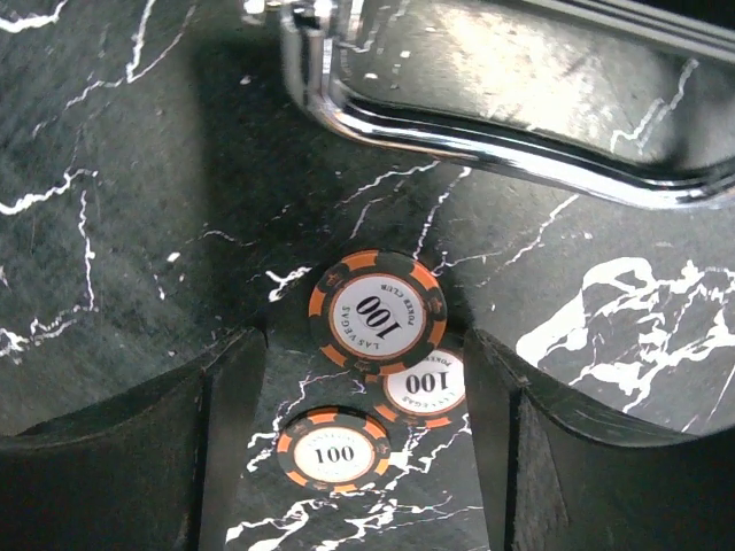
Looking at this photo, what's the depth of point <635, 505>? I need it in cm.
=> 5.2 cm.
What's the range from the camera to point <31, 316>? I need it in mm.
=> 150 mm.
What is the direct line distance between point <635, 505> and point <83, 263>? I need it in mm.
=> 143 mm.
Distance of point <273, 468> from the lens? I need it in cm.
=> 18.3 cm.
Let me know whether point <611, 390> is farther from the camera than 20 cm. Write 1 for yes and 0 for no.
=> 0
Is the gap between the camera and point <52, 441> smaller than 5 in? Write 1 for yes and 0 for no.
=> 1
